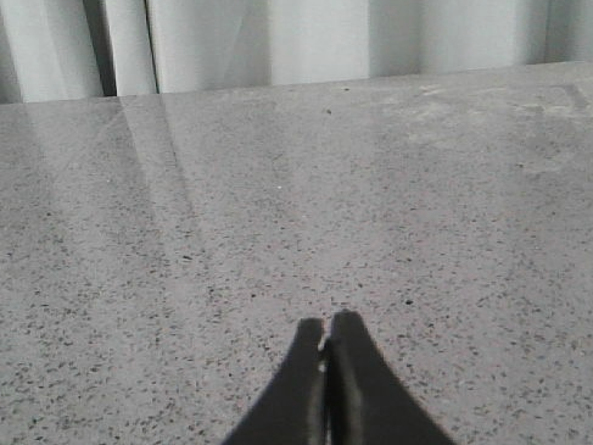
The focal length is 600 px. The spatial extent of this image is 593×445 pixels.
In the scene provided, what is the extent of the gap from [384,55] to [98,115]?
30.2cm

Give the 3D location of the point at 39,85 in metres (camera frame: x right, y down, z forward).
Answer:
(-0.277, -0.148, 0.661)

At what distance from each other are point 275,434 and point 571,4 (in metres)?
0.676

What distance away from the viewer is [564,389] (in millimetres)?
221

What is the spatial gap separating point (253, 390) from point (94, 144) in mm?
350

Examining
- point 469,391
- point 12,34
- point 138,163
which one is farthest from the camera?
point 12,34

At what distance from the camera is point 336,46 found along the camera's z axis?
2.086 ft

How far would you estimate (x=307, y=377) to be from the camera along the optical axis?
0.089 meters

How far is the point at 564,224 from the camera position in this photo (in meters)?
0.326

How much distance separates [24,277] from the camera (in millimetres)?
331

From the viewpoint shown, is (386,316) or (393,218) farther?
(393,218)

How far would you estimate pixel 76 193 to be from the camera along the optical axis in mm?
429

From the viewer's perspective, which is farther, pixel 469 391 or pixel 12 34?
pixel 12 34

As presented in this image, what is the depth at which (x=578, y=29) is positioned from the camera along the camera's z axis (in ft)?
2.076

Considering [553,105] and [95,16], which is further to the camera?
[95,16]

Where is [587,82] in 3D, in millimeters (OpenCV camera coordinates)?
(279, -134, 560)

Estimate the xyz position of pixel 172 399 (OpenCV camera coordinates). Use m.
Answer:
(-0.047, 0.068, 0.238)

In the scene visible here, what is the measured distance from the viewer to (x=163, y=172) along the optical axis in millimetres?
450

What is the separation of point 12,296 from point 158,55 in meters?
0.388

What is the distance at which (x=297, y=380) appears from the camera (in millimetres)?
88

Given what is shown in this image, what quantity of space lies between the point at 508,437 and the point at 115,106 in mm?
526

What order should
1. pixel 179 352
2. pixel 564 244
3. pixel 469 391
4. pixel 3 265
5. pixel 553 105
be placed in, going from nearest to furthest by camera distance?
pixel 469 391, pixel 179 352, pixel 564 244, pixel 3 265, pixel 553 105

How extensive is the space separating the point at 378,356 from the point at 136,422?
0.161m
